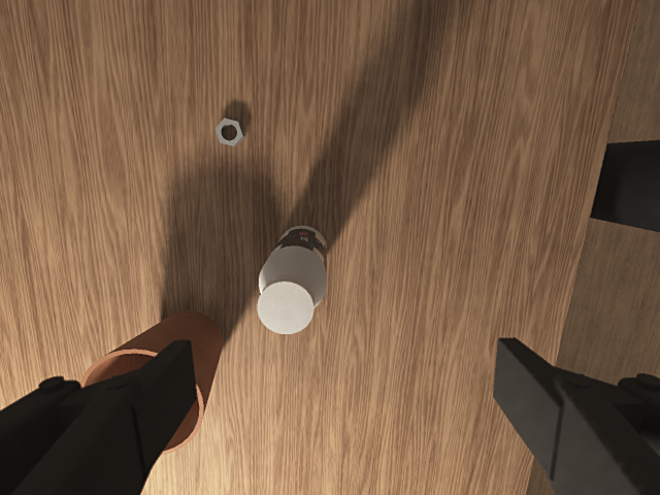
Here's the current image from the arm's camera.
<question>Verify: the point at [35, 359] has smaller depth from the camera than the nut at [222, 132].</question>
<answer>no</answer>
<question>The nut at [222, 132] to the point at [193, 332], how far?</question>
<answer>Roughly 162 millimetres.</answer>
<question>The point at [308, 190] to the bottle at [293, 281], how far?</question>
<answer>131 millimetres</answer>
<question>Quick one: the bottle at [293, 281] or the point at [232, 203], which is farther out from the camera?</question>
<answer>The point at [232, 203] is deeper.</answer>
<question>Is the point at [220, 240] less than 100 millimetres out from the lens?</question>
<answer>no</answer>
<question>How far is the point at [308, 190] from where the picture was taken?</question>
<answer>Depth: 297 millimetres.</answer>
